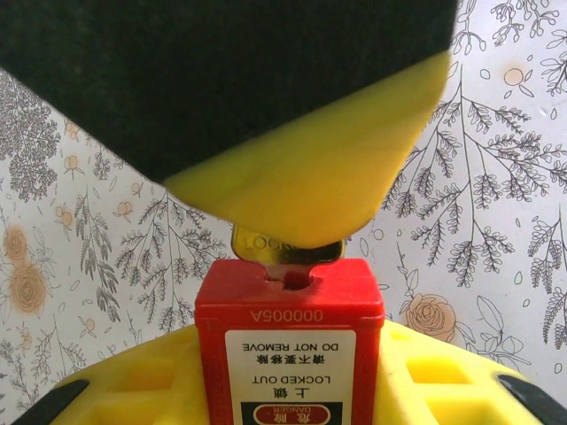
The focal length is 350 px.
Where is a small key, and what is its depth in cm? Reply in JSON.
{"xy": [284, 260], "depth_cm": 7.3}
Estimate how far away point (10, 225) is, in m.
0.310
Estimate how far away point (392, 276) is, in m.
0.201
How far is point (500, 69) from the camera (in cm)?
18.4
